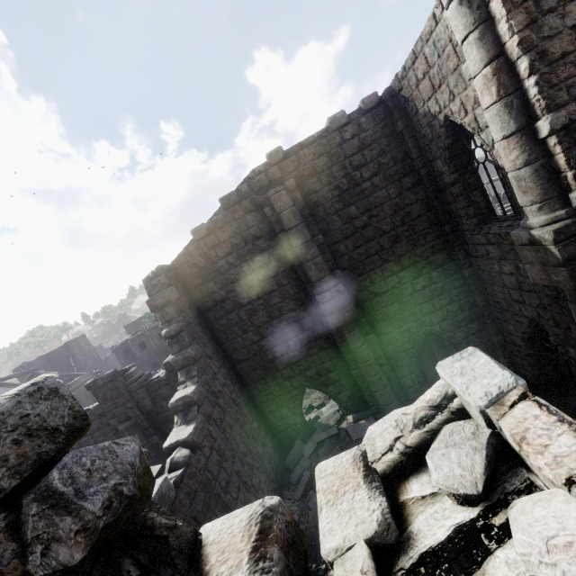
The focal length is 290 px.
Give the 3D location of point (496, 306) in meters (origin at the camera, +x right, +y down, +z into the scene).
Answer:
(6.86, 0.61, 9.48)

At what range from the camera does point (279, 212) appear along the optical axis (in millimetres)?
9523

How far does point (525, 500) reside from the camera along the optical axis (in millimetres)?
1225

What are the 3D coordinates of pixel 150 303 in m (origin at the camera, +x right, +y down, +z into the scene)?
(-4.44, 0.51, 9.32)

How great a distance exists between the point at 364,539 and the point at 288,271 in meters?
9.10

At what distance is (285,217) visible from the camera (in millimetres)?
9477

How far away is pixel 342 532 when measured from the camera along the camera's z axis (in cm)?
156

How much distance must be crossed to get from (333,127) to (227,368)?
9132 mm

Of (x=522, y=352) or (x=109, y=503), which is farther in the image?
(x=522, y=352)

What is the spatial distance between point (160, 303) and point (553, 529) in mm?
9723

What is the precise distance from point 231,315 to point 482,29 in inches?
378

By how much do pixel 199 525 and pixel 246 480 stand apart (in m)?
2.54

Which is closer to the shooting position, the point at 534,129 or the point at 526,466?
the point at 526,466

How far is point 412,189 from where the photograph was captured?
9.67 m

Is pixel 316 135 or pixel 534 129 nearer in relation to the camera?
pixel 534 129

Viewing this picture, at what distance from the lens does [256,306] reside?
10.7 metres

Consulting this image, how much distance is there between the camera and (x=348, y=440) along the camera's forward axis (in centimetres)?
1021

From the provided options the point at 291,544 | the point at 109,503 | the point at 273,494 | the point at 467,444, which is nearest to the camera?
the point at 109,503

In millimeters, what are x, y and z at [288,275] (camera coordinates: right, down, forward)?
(16, -439, 10406)

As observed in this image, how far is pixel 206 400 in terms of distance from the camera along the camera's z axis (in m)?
8.40

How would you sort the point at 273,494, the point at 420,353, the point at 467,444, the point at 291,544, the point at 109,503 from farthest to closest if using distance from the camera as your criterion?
the point at 420,353, the point at 273,494, the point at 291,544, the point at 467,444, the point at 109,503

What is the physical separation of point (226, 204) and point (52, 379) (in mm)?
8900

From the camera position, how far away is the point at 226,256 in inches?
408
